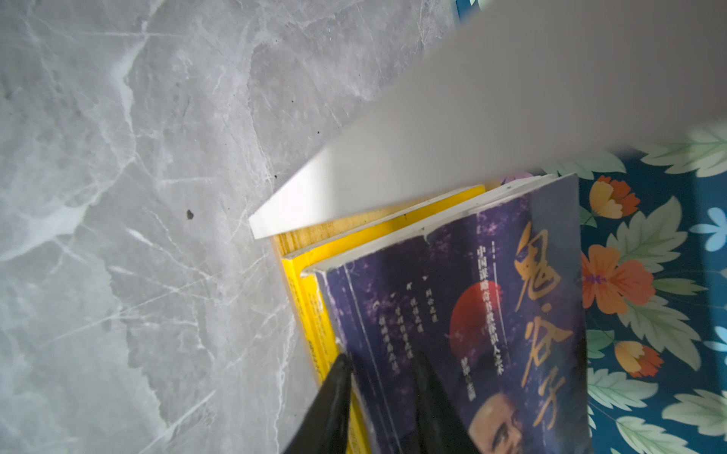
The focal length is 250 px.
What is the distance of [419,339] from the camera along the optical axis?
0.347ft

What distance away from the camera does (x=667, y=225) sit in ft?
0.717

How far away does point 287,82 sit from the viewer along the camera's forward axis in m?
0.164

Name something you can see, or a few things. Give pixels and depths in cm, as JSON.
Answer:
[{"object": "yellow paperback", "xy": [310, 314], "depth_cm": 11.1}, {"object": "red disc", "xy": [476, 316], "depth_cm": 11.9}]

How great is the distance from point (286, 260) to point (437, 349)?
7.6cm

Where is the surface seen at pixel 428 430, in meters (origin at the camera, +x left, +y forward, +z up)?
(-0.012, 0.062, -0.048)

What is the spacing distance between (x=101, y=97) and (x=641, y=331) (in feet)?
1.429

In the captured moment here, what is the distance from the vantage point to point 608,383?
28.5 cm

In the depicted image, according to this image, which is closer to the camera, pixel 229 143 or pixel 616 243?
pixel 229 143

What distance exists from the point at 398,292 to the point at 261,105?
133mm

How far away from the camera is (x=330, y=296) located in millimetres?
89

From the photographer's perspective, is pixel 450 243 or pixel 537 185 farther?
pixel 537 185

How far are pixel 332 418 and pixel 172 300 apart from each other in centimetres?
10.9

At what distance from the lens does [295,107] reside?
0.546 ft

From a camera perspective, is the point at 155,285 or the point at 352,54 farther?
the point at 352,54

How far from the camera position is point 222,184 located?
0.461 ft

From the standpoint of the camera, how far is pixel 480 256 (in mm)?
117

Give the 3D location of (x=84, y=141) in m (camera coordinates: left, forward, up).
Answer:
(0.130, 0.112, 0.032)
